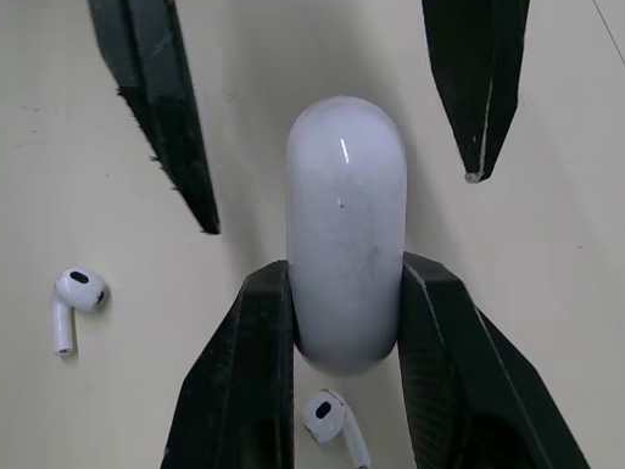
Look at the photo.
Q1. Seen from the camera, which is farther off, point [232, 150] or point [223, 347]?
[A] point [223, 347] [B] point [232, 150]
A1. [B] point [232, 150]

Q2. Depth to point [600, 252], please.
[A] 22 centimeters [B] 15 centimeters
A2. [A] 22 centimeters

Q3. Which one is deeper in the image, point [439, 37] or point [275, 60]?
[A] point [275, 60] [B] point [439, 37]
A3. [A] point [275, 60]

Q4. dist point [439, 37] to point [222, 334]?
[A] 1 centimeter [B] 4 centimeters [C] 2 centimeters [D] 9 centimeters
A4. [D] 9 centimeters

Q5. Distance between point [600, 252] and point [311, 267] please
[A] 31 centimeters [B] 20 centimeters [C] 13 centimeters
A5. [B] 20 centimeters

Q6. I'm checking: point [222, 334] further than 20 centimeters from the camera?
[A] No [B] Yes
A6. [A] No

